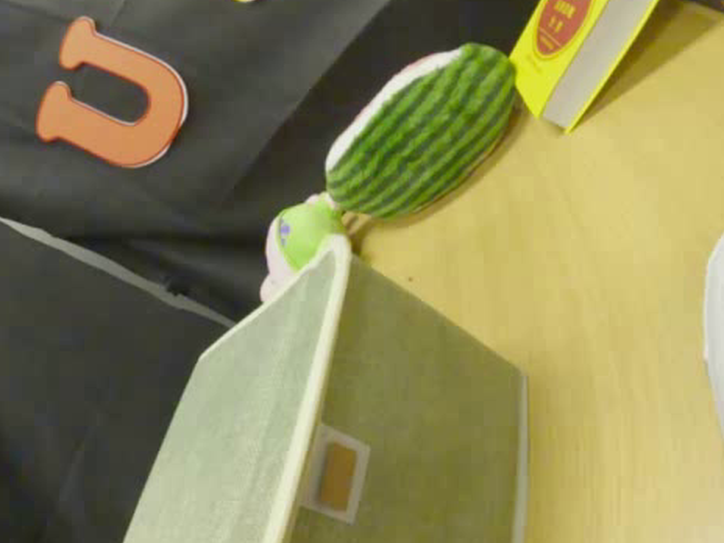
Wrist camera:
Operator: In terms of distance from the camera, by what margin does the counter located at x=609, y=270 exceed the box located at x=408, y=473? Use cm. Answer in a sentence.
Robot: The front-to-back separation from the box located at x=408, y=473 back to the counter located at x=609, y=270 is 13.5 cm.
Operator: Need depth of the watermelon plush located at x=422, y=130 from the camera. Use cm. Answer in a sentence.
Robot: Looking through the camera, the watermelon plush located at x=422, y=130 is about 53.9 cm away.
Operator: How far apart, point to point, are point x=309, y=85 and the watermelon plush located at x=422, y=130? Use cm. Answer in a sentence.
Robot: distance from point x=309, y=85 to the watermelon plush located at x=422, y=130 is roughly 35.1 cm
